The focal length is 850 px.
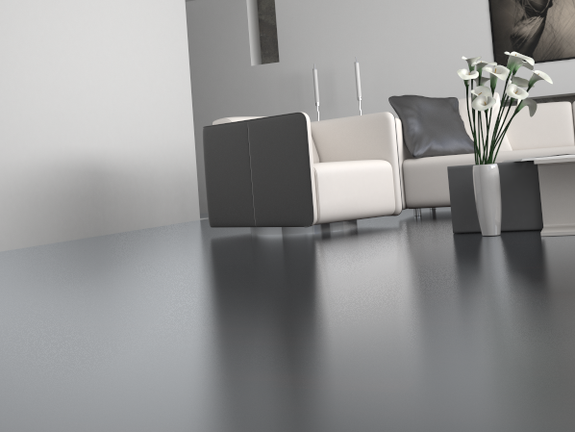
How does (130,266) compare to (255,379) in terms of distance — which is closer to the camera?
(255,379)

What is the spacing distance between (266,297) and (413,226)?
2535mm

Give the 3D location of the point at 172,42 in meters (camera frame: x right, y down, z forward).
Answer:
(-0.97, -1.46, 7.03)

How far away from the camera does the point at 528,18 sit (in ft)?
25.0

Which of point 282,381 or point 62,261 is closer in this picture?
point 282,381

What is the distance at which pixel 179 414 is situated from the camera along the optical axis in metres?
1.21

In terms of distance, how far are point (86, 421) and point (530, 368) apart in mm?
677

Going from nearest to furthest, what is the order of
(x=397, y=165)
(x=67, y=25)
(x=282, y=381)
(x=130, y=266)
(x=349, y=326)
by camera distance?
(x=282, y=381), (x=349, y=326), (x=130, y=266), (x=397, y=165), (x=67, y=25)

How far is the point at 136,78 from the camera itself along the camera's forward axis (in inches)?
254

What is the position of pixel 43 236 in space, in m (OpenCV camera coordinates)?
(-1.55, 0.13, 5.31)

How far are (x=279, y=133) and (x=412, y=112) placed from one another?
1427mm

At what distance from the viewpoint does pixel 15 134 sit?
5080mm

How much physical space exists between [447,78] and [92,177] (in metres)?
3.66

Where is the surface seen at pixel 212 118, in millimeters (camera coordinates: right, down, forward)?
(-791, -1018, 8804)

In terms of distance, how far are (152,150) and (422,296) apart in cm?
475

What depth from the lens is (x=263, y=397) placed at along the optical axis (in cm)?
127

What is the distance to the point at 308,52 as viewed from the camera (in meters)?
8.38

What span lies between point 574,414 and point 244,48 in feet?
25.6

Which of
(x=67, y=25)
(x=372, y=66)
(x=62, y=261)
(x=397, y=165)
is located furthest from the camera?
(x=372, y=66)

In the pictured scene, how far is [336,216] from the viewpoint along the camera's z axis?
15.2 ft

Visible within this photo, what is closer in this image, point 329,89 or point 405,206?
point 405,206

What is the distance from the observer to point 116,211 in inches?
241

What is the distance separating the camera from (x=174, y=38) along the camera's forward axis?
7.06 metres
